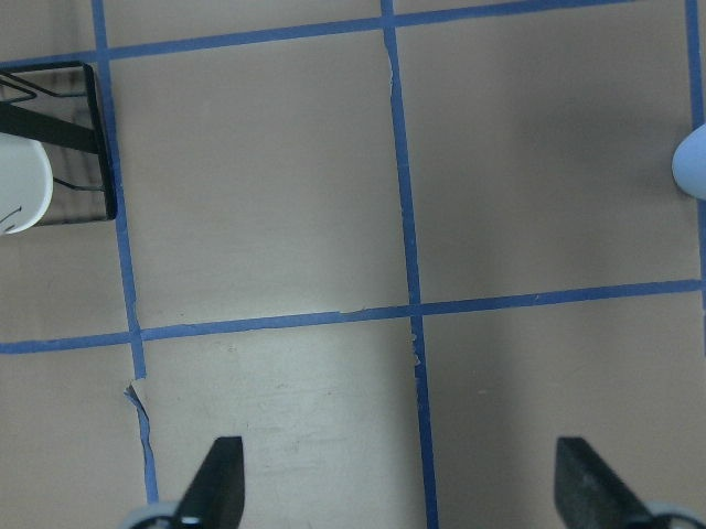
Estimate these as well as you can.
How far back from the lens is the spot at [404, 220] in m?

0.429

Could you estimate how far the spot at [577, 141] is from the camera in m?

0.421

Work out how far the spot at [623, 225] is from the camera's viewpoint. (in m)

0.423

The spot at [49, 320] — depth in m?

0.443

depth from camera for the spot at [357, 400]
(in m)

0.438

